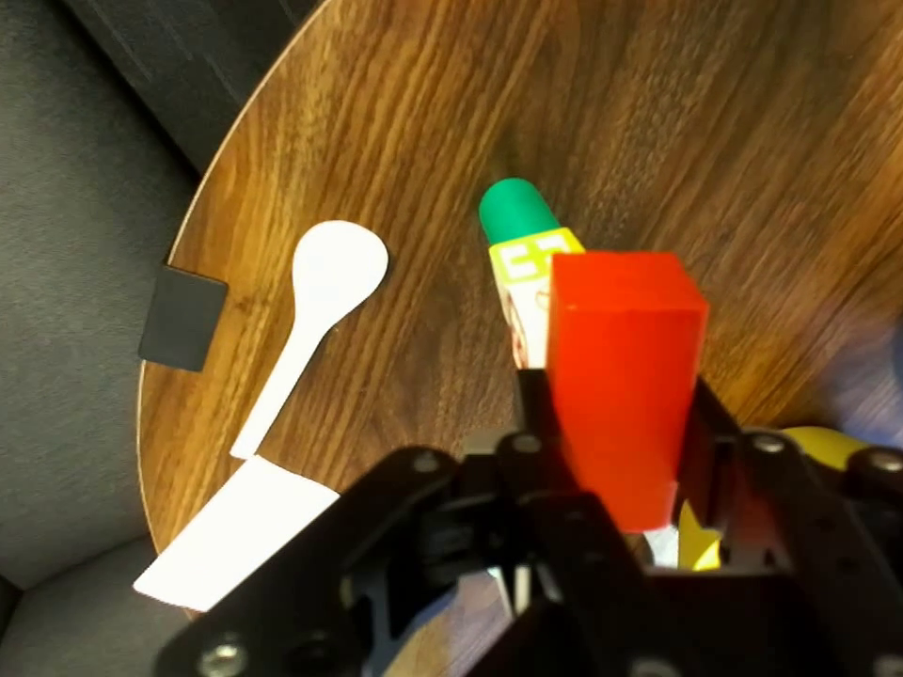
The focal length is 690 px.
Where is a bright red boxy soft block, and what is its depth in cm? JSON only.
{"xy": [629, 367], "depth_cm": 14.4}
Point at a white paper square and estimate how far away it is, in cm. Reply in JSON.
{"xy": [237, 535], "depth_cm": 38.3}
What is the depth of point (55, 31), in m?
0.929
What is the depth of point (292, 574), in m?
0.092
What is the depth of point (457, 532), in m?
0.117
